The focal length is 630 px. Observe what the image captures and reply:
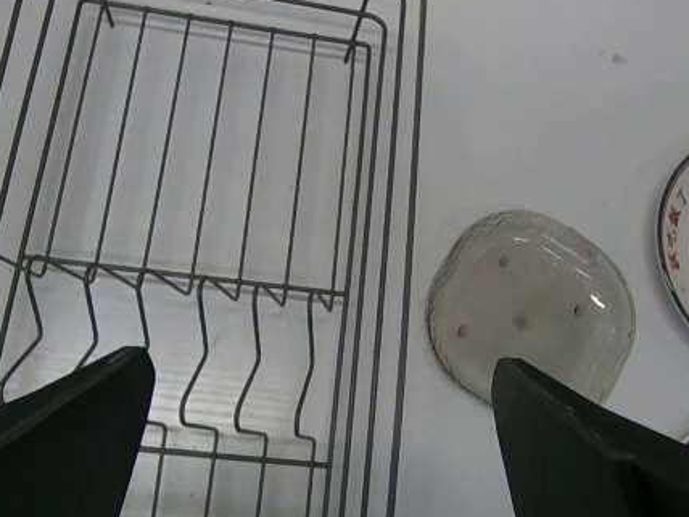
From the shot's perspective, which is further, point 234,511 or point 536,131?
point 536,131

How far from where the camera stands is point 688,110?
0.52m

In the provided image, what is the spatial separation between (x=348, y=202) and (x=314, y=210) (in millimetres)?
25

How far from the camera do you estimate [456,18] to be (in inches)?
20.32

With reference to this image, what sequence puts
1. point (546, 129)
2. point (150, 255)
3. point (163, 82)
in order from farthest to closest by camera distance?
point (546, 129)
point (163, 82)
point (150, 255)

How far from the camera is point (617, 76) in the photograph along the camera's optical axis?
0.52m

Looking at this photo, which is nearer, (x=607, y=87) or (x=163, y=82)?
(x=163, y=82)

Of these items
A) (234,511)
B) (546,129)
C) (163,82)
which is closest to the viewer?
(234,511)

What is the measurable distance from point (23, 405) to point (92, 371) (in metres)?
0.02

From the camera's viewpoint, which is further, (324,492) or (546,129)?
(546,129)

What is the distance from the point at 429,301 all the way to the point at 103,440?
0.34 m

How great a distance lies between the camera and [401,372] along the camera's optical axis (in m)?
0.42

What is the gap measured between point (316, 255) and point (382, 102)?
5.21 inches

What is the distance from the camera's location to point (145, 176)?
44.1 centimetres

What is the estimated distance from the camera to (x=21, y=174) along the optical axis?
428 millimetres

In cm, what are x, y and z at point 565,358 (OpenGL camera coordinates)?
(15.7, -7.1, -44.4)

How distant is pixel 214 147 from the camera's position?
454 mm

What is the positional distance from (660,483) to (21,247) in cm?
42.3

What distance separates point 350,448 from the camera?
1.339 ft

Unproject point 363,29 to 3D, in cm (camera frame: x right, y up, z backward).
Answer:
(1.4, 17.7, -50.1)

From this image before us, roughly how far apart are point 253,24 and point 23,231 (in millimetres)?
223

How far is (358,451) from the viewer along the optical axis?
40.8 centimetres

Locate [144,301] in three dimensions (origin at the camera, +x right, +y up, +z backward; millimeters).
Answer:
(-132, -29, -416)
